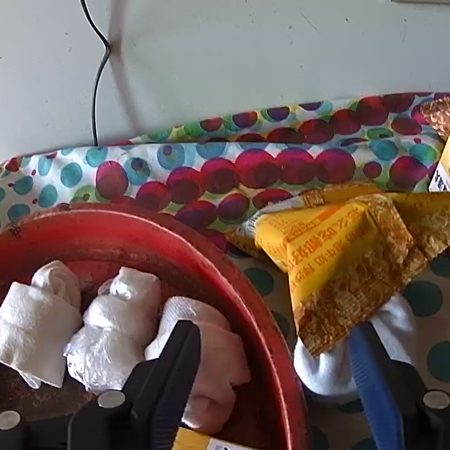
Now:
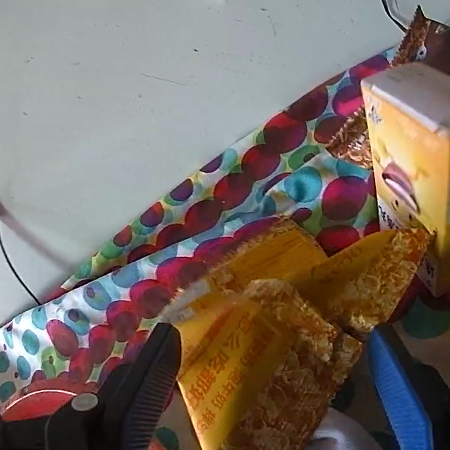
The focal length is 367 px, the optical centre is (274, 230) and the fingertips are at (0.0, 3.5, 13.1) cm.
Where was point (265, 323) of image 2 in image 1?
[368, 218]
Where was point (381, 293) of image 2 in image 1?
[447, 228]
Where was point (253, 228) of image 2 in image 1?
[334, 160]
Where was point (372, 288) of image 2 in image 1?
[441, 223]
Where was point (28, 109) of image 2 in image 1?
out of view
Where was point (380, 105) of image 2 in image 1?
out of view
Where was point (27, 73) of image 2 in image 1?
out of view
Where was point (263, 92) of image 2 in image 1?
[369, 73]
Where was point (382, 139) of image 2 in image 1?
out of view
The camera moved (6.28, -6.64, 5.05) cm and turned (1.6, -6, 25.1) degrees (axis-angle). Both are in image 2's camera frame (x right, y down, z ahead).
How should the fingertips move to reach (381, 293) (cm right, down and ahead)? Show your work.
Match in image 1: (447, 228)
Lens distortion: too large to triangulate
Estimated depth ~ 12.3 cm
Right of the camera ~ 3.8 cm
Down from the camera ~ 2.2 cm
From the fingertips = (right, down, depth) - fingertips = (3.8, 2.2, 12.3) - (0.0, 3.5, 13.1) = (3.8, -1.3, -0.8) cm
If I closed now, would that point be between the fingertips? maybe
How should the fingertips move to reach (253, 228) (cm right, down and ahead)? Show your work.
Match in image 1: (334, 160)
Lens distortion: small
Without the rotation = (334, 160) rotated by (-1.6, 6, -25.1) degrees = (339, 142)
Parallax in x = 339 - 253 = 86 px
Pixels from centre = 339 - 274 = 65 px
Depth = (focal length * move right - pixels from centre * move ahead) / parallax = (367 * 6.28 - 65 * 5.05) / 86 = (2304.76 - 328.25) / 86 = 1976.51 / 86 = 23.0 cm
Right of the camera = (x - centre x) * depth / focal length = (253 - 274) * 23.0 / 367 = -1.3 cm
Down from the camera = (y - centre y) * depth / focal length = (228 - 230) * 23.0 / 367 = -0.1 cm
From the fingertips = (right, down, depth) - fingertips = (-1.3, -0.1, 23.0) - (0.0, 3.5, 13.1) = (-1.3, -3.6, 9.9) cm
If I closed now, would that point be between the fingertips? no
